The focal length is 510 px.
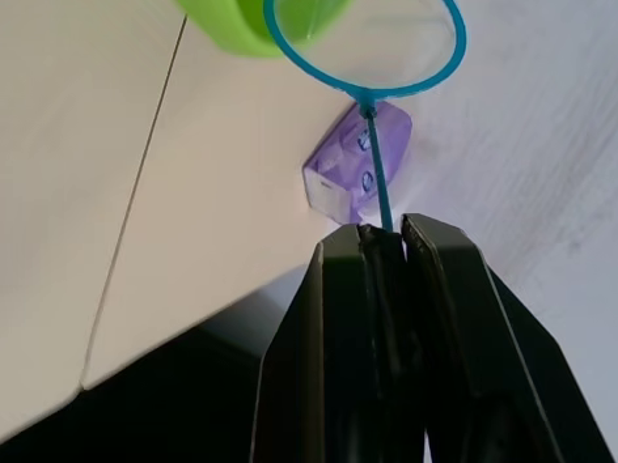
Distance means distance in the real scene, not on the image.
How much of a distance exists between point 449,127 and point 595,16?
20.5cm

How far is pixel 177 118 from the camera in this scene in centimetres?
33.5

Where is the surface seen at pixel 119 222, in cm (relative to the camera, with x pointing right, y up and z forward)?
(-12.7, 0.6, 35.2)

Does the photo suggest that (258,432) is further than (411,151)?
No

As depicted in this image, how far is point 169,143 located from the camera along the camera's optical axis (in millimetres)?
345

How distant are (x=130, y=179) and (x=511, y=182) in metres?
0.48

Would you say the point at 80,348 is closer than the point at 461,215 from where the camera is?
Yes

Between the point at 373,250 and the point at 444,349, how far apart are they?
25 mm

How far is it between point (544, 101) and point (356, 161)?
9.77 inches

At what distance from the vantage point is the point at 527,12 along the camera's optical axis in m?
0.58

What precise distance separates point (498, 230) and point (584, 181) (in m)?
0.12

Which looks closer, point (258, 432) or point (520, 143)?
point (258, 432)

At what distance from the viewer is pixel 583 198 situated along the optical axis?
60.6cm

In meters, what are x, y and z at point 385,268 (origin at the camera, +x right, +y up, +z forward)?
(0.012, -0.006, 0.079)

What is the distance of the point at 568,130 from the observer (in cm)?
59.6

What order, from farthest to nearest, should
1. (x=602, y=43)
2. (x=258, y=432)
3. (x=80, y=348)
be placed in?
(x=602, y=43)
(x=80, y=348)
(x=258, y=432)

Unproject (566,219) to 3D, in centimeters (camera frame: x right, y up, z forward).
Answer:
(32.1, 1.5, 62.1)

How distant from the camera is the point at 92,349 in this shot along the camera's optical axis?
41.6 centimetres

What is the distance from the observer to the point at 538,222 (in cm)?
63.7

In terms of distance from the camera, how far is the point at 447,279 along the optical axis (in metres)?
0.07

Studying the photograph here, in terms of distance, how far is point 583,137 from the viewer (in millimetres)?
591

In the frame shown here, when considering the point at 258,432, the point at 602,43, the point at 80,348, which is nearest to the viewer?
the point at 258,432

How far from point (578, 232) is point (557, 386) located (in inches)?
25.10
